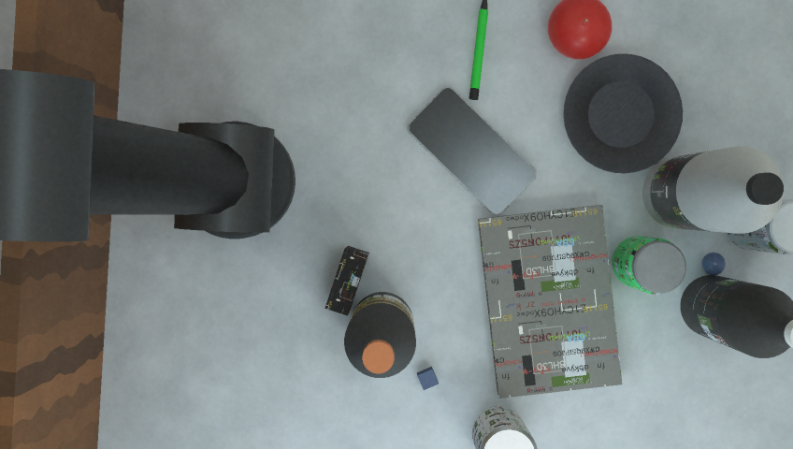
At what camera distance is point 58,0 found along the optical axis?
1.045 m

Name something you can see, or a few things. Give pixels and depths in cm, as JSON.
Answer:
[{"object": "book", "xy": [550, 301], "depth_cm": 126.6}, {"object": "bottle", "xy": [714, 191], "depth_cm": 103.5}]

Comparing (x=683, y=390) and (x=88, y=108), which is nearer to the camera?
(x=88, y=108)

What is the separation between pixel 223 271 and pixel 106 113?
0.235 m

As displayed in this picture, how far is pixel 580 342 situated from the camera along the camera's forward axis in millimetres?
1267

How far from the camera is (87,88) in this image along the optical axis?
0.759m

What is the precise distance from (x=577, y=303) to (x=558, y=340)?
4.9 cm

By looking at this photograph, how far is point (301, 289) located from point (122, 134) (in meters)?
0.468

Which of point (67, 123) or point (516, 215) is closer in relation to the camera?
point (67, 123)

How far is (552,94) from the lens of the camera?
128.8 cm

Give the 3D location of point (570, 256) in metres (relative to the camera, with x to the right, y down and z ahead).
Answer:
(0.210, 0.039, 1.266)

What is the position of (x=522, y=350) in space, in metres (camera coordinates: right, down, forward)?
(0.152, 0.152, 1.267)

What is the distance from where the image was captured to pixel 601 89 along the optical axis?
50.53 inches

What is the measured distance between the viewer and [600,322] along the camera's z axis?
1.267 metres

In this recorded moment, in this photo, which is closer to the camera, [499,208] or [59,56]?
[59,56]

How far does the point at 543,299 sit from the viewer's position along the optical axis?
1.266 m

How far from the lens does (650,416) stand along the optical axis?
1.294 meters

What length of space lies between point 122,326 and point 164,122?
0.257 meters
